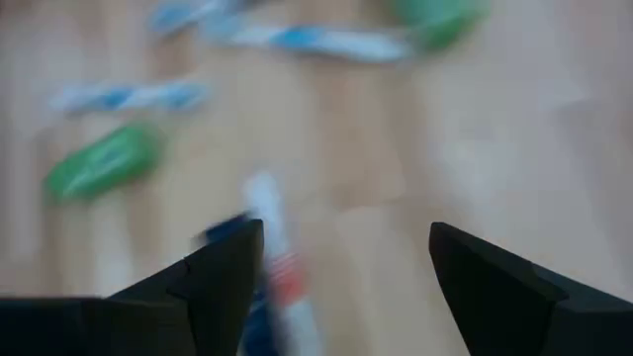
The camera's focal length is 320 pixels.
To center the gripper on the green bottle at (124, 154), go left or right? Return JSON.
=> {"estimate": "left"}
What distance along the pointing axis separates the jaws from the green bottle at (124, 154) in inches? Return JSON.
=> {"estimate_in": 5.4}
